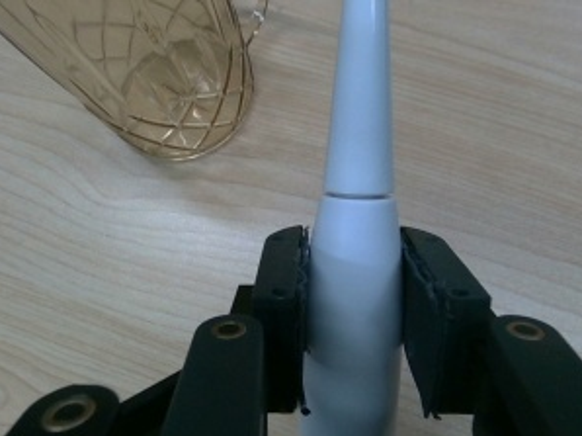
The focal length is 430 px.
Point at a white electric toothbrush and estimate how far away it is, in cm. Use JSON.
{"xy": [352, 356], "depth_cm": 8.9}
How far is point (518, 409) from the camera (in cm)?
5.8
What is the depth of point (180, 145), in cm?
18.5
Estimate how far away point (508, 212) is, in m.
0.17
